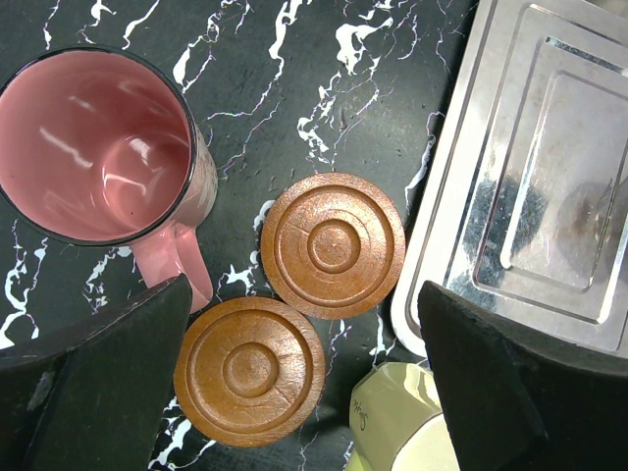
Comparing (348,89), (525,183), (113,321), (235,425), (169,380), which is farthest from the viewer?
(525,183)

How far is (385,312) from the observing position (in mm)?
302

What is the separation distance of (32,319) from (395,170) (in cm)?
28.7

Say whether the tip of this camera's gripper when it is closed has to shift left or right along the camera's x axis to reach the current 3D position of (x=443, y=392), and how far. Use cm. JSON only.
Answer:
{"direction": "right", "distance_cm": 4.5}

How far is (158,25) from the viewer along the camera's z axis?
27.8cm

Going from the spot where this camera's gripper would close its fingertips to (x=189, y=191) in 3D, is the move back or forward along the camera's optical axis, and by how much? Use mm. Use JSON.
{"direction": "forward", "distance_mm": 23}

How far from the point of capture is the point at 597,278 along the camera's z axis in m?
0.329

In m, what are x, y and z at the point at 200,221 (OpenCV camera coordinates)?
(-0.072, -0.011, 0.260)

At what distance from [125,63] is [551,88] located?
13.07 inches

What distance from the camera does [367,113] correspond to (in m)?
0.301

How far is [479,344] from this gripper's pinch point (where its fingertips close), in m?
0.070

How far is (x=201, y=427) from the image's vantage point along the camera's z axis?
27.1 centimetres

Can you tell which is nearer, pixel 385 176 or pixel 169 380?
pixel 169 380

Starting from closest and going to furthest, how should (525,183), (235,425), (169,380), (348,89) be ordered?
(169,380) → (235,425) → (348,89) → (525,183)

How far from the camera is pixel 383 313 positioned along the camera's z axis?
30.2 centimetres

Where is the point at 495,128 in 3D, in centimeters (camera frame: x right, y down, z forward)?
(15.6, -9.1, 31.5)

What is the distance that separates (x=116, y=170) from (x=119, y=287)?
8.3 cm

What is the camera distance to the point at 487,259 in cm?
31.5

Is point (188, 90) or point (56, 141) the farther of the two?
point (188, 90)

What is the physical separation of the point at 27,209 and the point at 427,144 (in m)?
0.268

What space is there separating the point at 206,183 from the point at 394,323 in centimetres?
17.7

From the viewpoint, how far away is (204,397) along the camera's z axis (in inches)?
10.76

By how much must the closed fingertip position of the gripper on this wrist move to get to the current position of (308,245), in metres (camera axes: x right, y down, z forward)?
(0.003, -0.013, 0.138)

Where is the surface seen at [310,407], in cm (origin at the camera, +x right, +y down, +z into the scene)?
(0.3, 12.5, 28.3)

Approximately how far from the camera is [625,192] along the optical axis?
0.333m

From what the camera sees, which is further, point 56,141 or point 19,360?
point 56,141

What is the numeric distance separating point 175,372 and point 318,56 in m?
0.257
